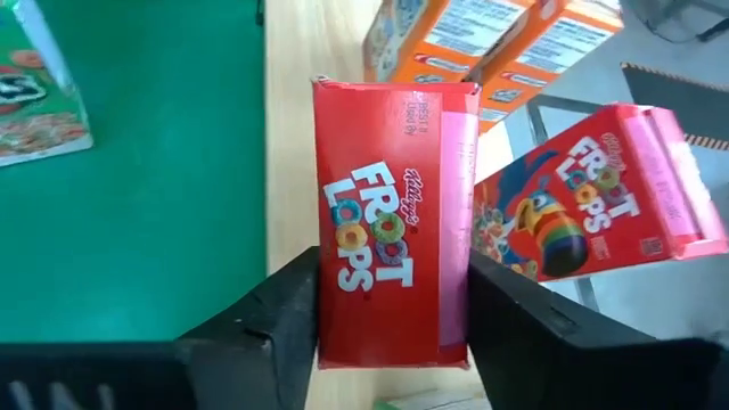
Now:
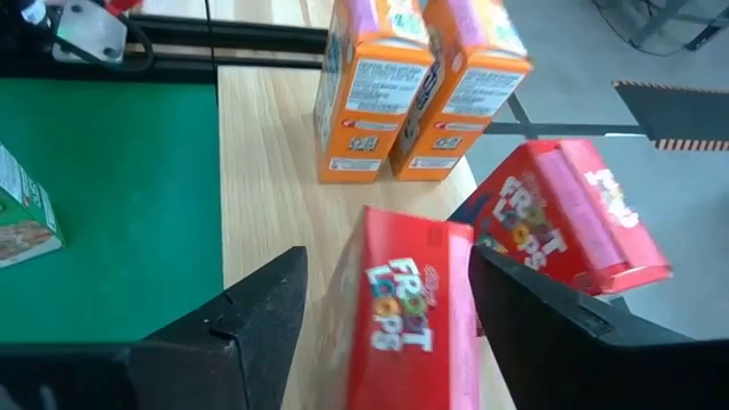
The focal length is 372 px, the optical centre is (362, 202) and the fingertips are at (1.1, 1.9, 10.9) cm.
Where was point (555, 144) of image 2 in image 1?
[644, 109]
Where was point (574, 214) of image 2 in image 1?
[655, 181]
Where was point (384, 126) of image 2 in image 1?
[454, 67]
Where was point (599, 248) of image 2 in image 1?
[675, 217]
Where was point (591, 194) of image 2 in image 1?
[674, 164]
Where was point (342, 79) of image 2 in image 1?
[428, 7]
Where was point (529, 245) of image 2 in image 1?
[592, 206]
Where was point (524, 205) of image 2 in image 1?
[597, 167]
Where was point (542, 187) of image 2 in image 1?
[625, 150]
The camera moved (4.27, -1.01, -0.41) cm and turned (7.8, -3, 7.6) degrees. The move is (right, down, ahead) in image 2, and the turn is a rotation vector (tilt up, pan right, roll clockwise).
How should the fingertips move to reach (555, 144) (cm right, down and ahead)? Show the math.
Same point in image 1: (644, 109)
Lens distortion: small
Without the rotation = (644, 109) rotated by (-7.8, 3, -7.6) degrees = (654, 121)
Disparity in x = 654 - 555 = 99 px
Pixels from centre = 654 - 362 = 292 px
Depth = (focal length * move right - pixels from centre * move ahead) / disparity = (372 * 4.27 - 292 * (-0.41)) / 99 = (1588.44 - (-119.72)) / 99 = 1708.16 / 99 = 17.3 cm
Right of the camera = (x - centre x) * depth / focal length = (555 - 362) * 17.3 / 372 = 9.0 cm
Down from the camera = (y - centre y) * depth / focal length = (144 - 202) * 17.3 / 372 = -2.7 cm
From the fingertips = (right, down, depth) - fingertips = (9.0, -2.7, 17.3) - (1.1, 1.9, 10.9) = (7.9, -4.6, 6.4) cm
Between the fingers? no
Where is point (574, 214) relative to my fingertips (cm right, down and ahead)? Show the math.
Same point in image 1: (655, 181)
Lens distortion: small
Without the rotation = (655, 181) rotated by (-7.8, 3, -7.6) degrees = (684, 190)
Disparity in x = 684 - 574 = 110 px
Pixels from centre = 684 - 362 = 322 px
Depth = (focal length * move right - pixels from centre * move ahead) / disparity = (372 * 4.27 - 322 * (-0.41)) / 110 = (1588.44 - (-132.02)) / 110 = 1720.46 / 110 = 15.6 cm
Right of the camera = (x - centre x) * depth / focal length = (574 - 362) * 15.6 / 372 = 8.9 cm
Down from the camera = (y - centre y) * depth / focal length = (214 - 202) * 15.6 / 372 = 0.5 cm
From the fingertips = (right, down, depth) - fingertips = (8.9, 0.5, 15.6) - (1.1, 1.9, 10.9) = (7.8, -1.4, 4.7) cm
Between the fingers? no
